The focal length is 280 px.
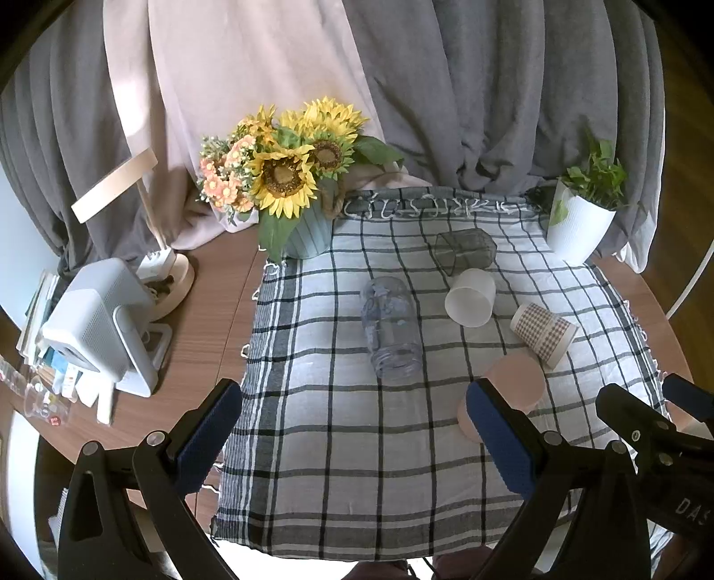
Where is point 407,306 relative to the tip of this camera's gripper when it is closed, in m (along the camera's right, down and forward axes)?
(0.065, -0.031, 0.200)

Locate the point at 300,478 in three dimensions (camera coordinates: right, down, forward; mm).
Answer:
(-60, 198, 258)

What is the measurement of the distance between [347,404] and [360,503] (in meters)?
0.123

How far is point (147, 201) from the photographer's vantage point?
43.9 cm

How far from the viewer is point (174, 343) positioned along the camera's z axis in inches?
15.73

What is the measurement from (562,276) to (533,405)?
36.4 cm

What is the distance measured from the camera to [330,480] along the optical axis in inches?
10.09

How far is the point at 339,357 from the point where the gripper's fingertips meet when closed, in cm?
23.3

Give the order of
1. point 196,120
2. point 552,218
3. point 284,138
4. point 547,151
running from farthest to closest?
point 547,151, point 552,218, point 196,120, point 284,138

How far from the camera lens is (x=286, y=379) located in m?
0.343

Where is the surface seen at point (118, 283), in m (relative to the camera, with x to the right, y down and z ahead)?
(-0.323, -0.026, 0.272)

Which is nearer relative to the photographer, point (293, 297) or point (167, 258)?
point (293, 297)

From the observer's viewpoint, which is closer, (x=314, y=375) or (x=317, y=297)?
(x=314, y=375)

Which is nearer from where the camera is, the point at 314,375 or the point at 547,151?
the point at 314,375

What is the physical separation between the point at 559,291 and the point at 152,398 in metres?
0.721

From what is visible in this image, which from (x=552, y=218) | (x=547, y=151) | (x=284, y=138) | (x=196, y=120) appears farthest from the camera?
(x=547, y=151)

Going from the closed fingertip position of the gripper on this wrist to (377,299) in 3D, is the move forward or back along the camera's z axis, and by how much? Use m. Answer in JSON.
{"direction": "forward", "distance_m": 0.203}

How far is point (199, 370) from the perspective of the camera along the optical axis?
1.190 ft

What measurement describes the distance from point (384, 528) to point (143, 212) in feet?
2.740

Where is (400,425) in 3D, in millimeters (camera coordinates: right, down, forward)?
(54, 142, 293)

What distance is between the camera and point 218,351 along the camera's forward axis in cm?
38.5

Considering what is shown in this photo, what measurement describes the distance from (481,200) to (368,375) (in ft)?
1.526

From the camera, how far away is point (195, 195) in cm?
56.7

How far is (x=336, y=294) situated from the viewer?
0.433 metres

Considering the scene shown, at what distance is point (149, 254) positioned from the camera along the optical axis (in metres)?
0.470

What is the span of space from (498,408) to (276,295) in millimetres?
404

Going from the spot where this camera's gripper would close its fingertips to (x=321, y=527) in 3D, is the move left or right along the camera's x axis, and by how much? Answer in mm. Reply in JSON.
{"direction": "left", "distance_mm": 34}
